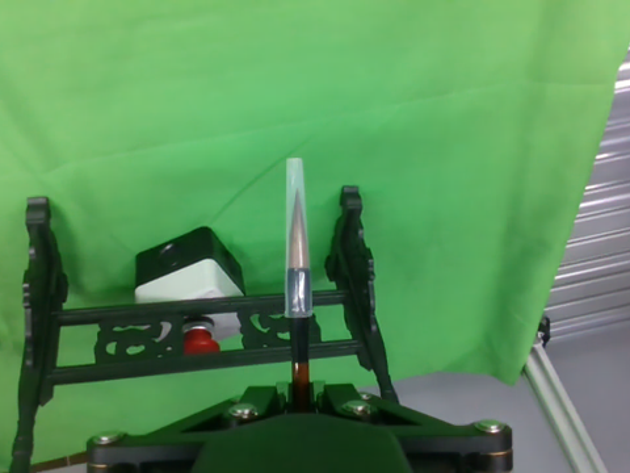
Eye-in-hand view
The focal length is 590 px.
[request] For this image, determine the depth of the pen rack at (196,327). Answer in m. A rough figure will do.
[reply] 0.47 m
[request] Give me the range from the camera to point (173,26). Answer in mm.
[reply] 367 mm
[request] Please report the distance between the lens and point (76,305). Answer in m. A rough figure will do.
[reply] 0.54 m
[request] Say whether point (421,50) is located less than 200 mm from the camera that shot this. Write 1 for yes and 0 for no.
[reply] 0
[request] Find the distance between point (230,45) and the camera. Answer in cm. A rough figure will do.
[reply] 38 cm
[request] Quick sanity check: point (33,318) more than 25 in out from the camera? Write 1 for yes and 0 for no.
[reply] 0
